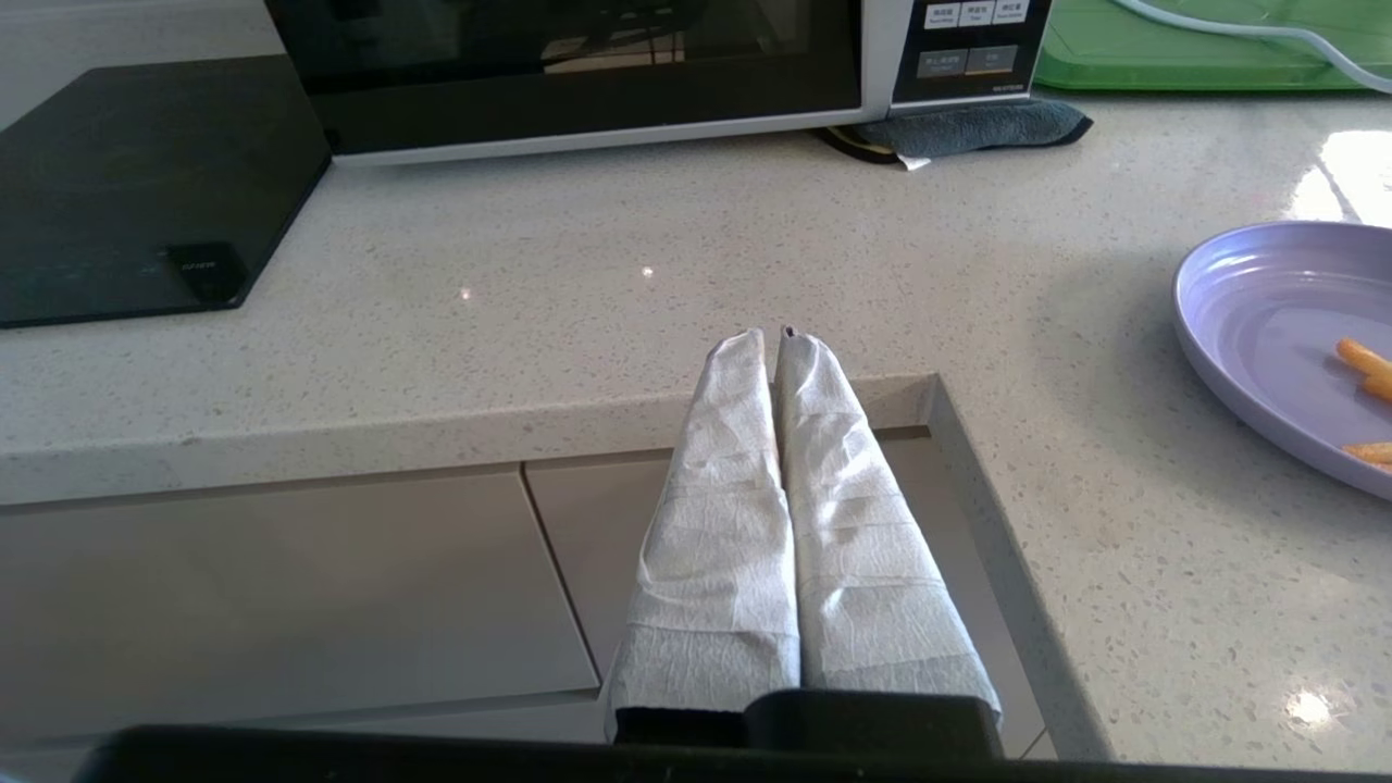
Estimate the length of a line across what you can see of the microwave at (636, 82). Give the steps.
Physical size ≈ 48.1 cm
Endpoints: (301, 82), (1030, 82)
Size in the image = 1030 - 301 = 729 px
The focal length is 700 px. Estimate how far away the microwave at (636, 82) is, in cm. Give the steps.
Distance from the camera = focal length · physical size / size in the image = 700 · 48.1 / 729 = 46.2 cm
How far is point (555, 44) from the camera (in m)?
0.44
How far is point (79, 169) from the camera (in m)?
0.54
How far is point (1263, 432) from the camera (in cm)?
29.5
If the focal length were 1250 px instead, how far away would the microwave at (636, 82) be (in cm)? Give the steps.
Distance from the camera = focal length · physical size / size in the image = 1250 · 48.1 / 729 = 82.5 cm
